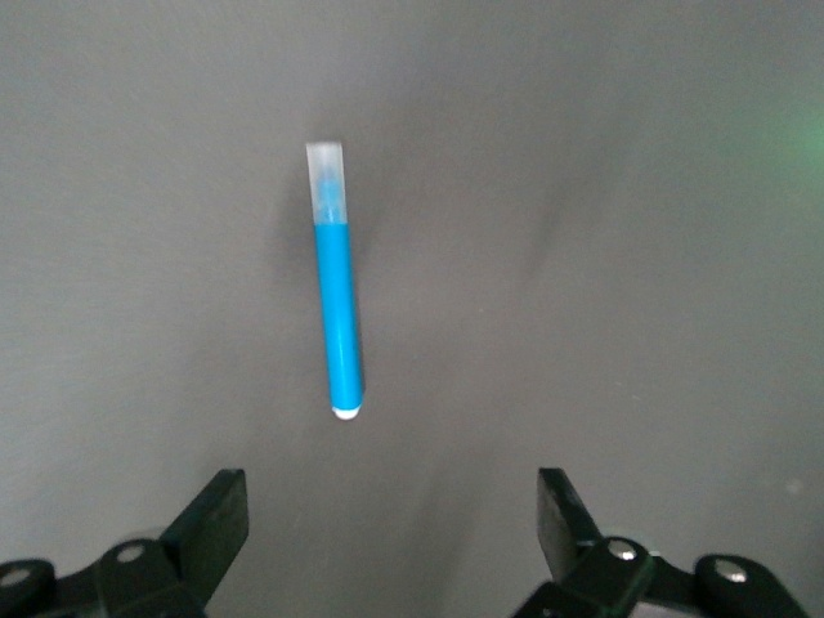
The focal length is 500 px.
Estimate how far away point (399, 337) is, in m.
0.264
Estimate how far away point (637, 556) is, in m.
0.101
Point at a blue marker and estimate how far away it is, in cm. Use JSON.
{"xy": [325, 155], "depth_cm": 22.3}
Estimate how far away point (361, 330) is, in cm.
25.5
